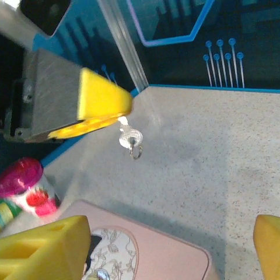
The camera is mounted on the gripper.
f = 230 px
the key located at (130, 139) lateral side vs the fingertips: left
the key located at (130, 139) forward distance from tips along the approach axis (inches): 4
